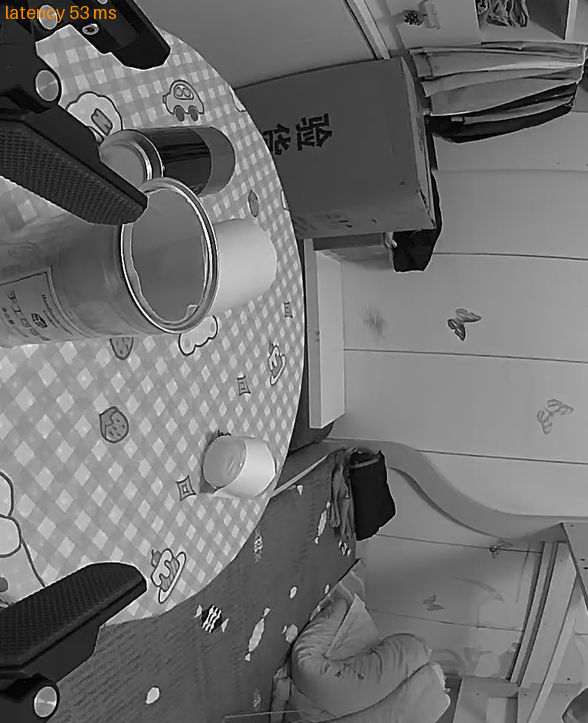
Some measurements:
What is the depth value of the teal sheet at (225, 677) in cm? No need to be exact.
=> 96 centimeters
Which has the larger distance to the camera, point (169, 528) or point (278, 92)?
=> point (278, 92)
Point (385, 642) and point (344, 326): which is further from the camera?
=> point (344, 326)
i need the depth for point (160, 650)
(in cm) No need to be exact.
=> 75 centimeters
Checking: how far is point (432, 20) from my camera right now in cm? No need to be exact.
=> 97 centimeters
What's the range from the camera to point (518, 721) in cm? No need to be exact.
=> 136 centimeters
